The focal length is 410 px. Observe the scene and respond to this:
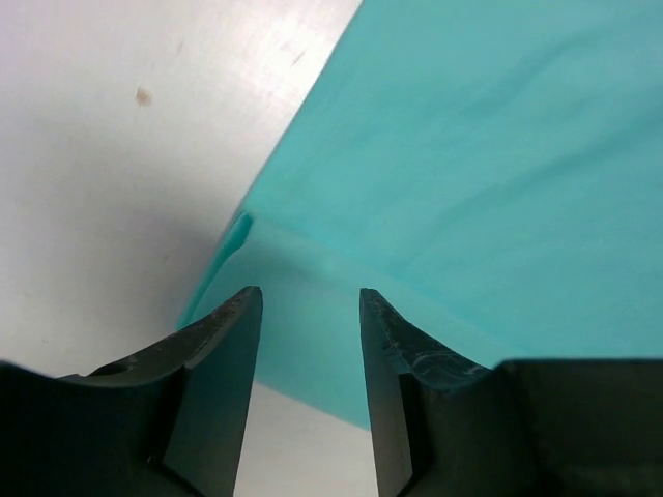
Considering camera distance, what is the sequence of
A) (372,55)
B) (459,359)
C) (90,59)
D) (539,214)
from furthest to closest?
(539,214), (372,55), (90,59), (459,359)

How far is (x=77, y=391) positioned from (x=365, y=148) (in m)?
0.197

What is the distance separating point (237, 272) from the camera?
0.225 metres

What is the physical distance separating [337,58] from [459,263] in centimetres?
13.8

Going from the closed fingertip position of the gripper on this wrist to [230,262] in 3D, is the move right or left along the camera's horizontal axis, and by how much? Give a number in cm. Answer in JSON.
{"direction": "left", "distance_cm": 4.6}

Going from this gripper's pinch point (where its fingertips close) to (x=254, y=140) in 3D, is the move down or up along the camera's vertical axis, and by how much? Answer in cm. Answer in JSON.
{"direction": "up", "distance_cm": 7.4}

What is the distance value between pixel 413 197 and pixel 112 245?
16.5 cm

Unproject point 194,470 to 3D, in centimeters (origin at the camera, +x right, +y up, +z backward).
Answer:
(-2.6, -4.4, -8.1)

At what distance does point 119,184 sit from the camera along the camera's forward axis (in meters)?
0.203

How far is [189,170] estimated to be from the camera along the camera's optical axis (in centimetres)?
20.7

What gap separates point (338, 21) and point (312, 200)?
9.0 centimetres

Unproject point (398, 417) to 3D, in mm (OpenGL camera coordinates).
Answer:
(14, -31, -75)

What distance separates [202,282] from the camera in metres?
0.224

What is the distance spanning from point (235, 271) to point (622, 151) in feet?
0.812

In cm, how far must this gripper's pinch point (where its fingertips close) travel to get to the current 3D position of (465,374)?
8.3

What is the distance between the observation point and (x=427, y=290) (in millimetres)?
251

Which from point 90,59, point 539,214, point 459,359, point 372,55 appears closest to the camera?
point 459,359

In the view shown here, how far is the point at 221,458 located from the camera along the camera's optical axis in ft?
0.326

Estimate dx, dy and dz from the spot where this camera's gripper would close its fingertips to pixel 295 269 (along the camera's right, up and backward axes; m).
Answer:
(-0.010, 0.007, -0.082)

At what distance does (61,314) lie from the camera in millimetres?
215

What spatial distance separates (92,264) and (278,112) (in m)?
0.125

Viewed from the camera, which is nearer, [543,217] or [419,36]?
[419,36]

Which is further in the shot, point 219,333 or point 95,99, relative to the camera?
point 95,99

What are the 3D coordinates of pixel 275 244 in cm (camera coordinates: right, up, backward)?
(-2.7, 0.4, -22.5)

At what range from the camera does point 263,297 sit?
232 mm

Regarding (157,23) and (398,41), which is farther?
(398,41)

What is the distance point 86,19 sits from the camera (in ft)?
0.594
